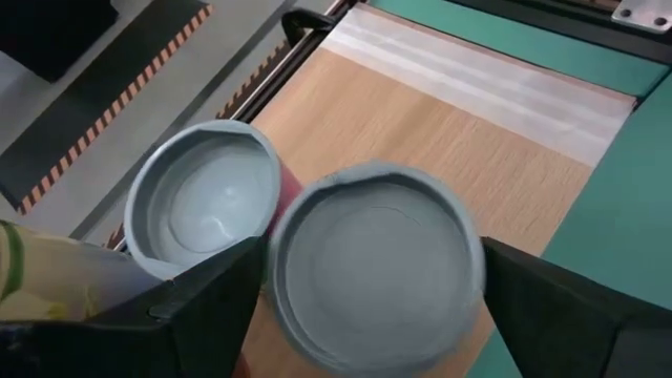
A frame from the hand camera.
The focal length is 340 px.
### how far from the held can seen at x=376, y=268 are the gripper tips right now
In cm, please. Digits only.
0.7

